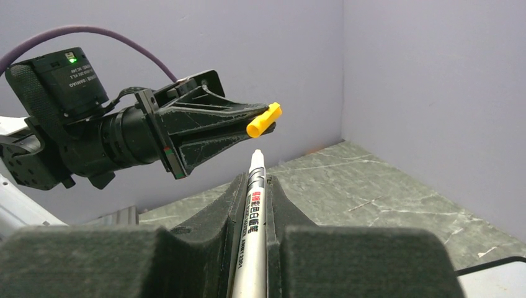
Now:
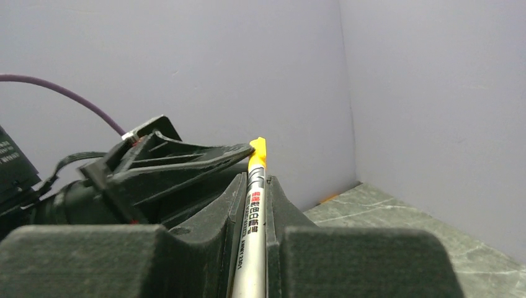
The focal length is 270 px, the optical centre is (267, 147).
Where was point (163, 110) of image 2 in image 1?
[170, 52]
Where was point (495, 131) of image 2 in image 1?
[459, 95]
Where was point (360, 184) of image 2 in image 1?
[344, 141]
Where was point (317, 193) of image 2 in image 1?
[304, 145]
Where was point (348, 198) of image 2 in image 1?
[331, 152]
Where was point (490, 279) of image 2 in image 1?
[434, 217]
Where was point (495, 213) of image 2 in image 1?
[449, 167]
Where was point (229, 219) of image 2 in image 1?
on the gripper
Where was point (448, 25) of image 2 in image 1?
out of view
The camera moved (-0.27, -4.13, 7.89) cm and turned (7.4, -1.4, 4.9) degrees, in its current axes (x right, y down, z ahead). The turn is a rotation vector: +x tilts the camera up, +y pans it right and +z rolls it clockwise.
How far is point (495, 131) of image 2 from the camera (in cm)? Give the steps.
Match in image 1: (459, 95)
Lens distortion: small
Corrected for the turn = (459, 95) rotated by (-7.4, 1.4, -4.9) degrees = (461, 114)
Parallax in x = 461 - 495 = -34 px
Pixels from centre = 461 - 267 = 194 px
Depth = (focal length × move right - pixels from centre × move ahead) / parallax = (270 × (-0.27) - 194 × 7.89) / (-34) = (-72.9 - 1530.66) / (-34) = -1603.56 / (-34) = 47.2 cm
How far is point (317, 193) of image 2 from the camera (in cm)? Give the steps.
Match in image 1: (304, 145)
Lens distortion: small
Corrected for the turn = (304, 145) rotated by (-7.4, 1.4, -4.9) degrees = (312, 177)
Parallax in y = 177 - 193 = -16 px
Pixels from centre = 177 - 147 = 30 px
Depth = (focal length × move down - pixels from centre × move ahead) / parallax = (270 × (-4.13) - 30 × 7.89) / (-16) = (-1115.1 - 236.7) / (-16) = -1351.8 / (-16) = 84.5 cm
